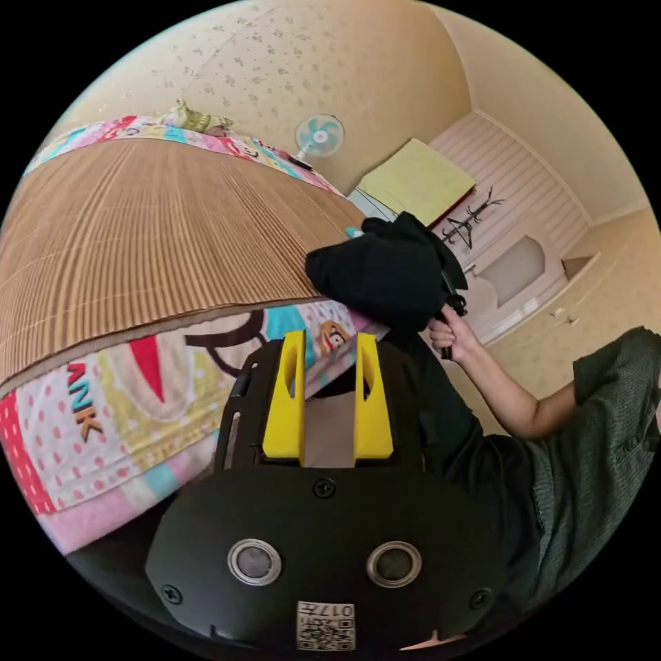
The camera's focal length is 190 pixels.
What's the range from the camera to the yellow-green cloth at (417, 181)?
The yellow-green cloth at (417, 181) sits about 188 centimetres away.

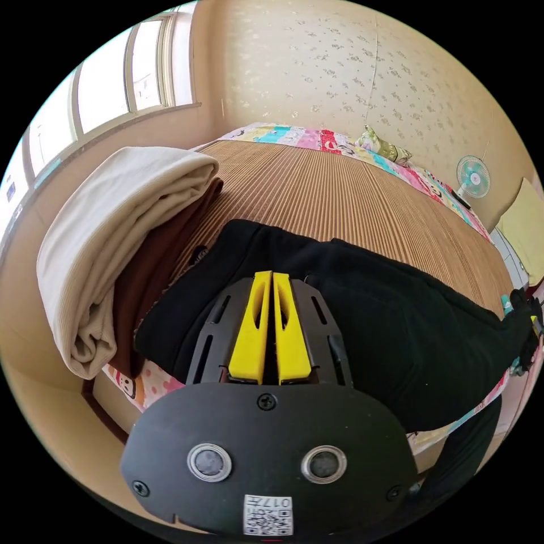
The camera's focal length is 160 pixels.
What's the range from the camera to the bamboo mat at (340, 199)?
The bamboo mat at (340, 199) sits about 39 centimetres away.

